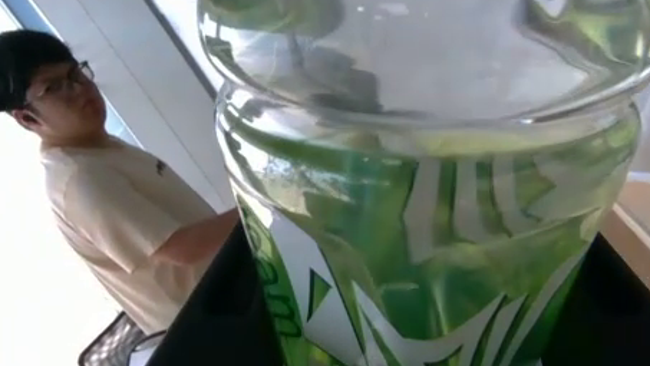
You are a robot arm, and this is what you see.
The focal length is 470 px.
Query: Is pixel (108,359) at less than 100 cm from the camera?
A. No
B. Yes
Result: A
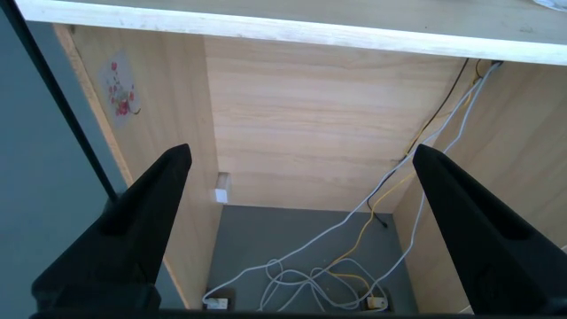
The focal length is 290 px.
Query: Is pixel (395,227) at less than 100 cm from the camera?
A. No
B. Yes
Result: A
